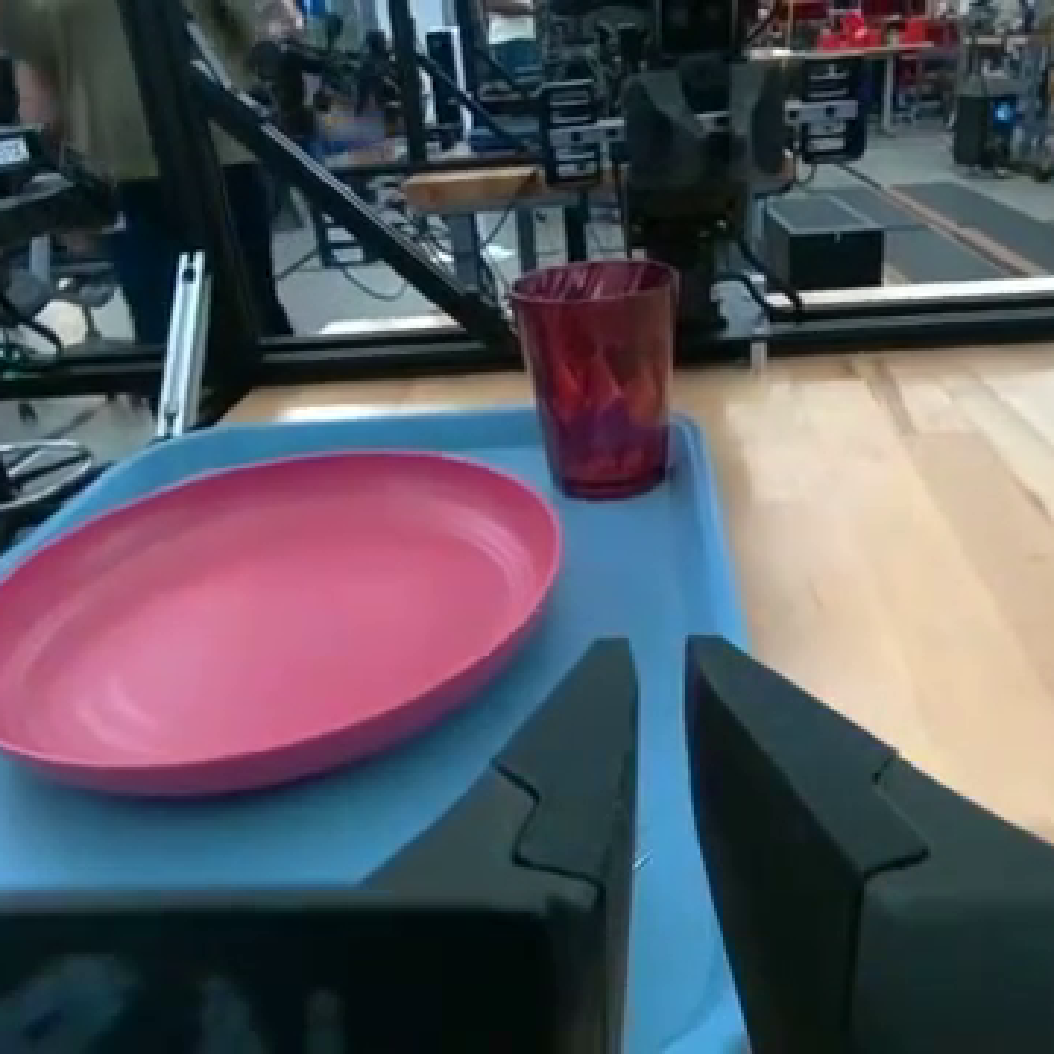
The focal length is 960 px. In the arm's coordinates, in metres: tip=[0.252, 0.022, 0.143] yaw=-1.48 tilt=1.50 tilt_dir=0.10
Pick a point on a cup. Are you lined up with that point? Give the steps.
Cup: pixel (598, 373)
Where the gripper would land if it went straight down: below the image
Error right in the image ≈ -0.010 m
Error up in the image ≈ 0.375 m
Image right, in the arm's axes = (cos(yaw), sin(yaw)) = (cos(-1.48), sin(-1.48)) = (0.091, -0.996)
Image up, in the arm's axes = (-sin(yaw), cos(yaw)) = (0.996, 0.091)
Move = error right × image right + error up × image up = -0.010 × (0.091, -0.996) + 0.375 × (0.996, 0.091) = (0.373, 0.044) m
Goal = tip + move = (0.252, 0.022) + (0.373, 0.044) = (0.625, 0.066) m
Distance to move = √(0.373² + 0.044²) = 0.376 m
Lined up (within 0.02 m)? 0.376 ≥ 0.02, so no
